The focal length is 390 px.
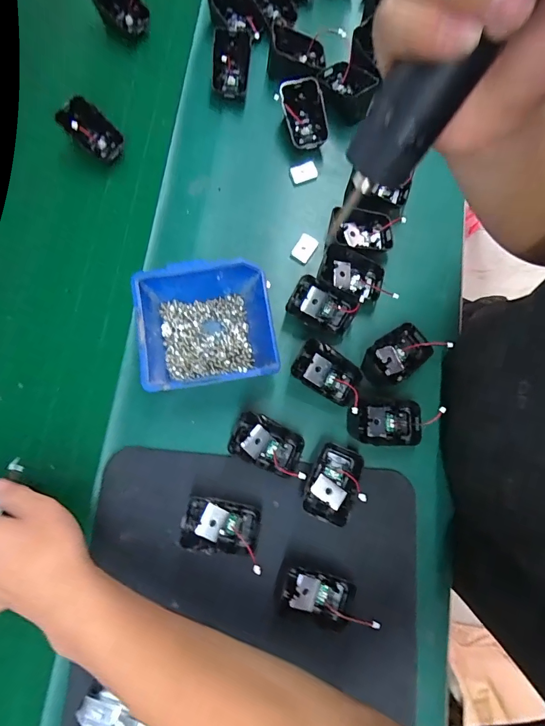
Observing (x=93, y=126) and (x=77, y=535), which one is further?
(x=93, y=126)

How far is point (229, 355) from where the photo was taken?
0.398m

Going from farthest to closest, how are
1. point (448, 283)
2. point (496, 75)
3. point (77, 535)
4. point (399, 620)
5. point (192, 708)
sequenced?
point (448, 283), point (399, 620), point (77, 535), point (192, 708), point (496, 75)

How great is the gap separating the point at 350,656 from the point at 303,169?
1.581ft

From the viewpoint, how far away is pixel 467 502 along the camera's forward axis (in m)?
0.332

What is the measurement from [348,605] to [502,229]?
1.102 ft

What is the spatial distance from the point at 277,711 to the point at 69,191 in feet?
2.013

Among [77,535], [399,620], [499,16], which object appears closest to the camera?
[499,16]

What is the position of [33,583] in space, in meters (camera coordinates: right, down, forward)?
(-0.161, 0.149, 0.262)

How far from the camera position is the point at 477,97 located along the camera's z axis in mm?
173

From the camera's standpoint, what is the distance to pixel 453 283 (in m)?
0.414

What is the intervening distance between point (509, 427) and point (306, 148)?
36.4 cm

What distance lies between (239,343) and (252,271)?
0.074 m

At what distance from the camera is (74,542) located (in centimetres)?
28.8

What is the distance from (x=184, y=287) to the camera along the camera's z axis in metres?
0.392

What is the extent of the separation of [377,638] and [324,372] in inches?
9.13

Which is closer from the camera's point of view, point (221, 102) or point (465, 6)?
point (465, 6)

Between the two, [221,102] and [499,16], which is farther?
[221,102]

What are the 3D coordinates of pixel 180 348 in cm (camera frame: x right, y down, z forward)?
(-9.4, -1.5, 39.8)

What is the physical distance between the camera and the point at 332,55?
1.508ft

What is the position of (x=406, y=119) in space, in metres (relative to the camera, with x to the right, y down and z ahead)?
(0.058, -0.104, 0.167)

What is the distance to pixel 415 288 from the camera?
427 millimetres

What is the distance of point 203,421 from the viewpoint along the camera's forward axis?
0.398 m
